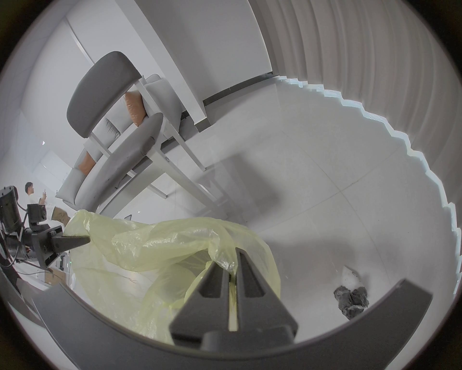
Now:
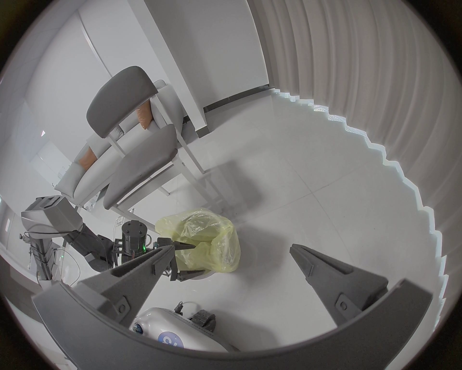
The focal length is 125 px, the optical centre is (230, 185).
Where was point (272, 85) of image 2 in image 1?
[276, 73]
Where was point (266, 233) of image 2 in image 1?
[287, 245]
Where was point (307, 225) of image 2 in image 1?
[337, 233]
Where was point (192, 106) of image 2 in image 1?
[190, 99]
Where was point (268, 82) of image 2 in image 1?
[271, 69]
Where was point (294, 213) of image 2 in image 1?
[321, 217]
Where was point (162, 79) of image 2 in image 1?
[156, 73]
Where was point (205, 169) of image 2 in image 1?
[206, 166]
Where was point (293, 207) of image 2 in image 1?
[318, 209]
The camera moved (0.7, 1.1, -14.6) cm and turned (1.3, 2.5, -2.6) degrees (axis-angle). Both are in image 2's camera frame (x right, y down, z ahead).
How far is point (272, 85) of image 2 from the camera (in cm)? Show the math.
Same point in image 1: (276, 73)
Lens distortion: too large to triangulate
Depth by eye ≈ 153.8 cm
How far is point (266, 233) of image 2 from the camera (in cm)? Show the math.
Same point in image 1: (287, 245)
Lens distortion: too large to triangulate
Depth by eye ≈ 54.6 cm
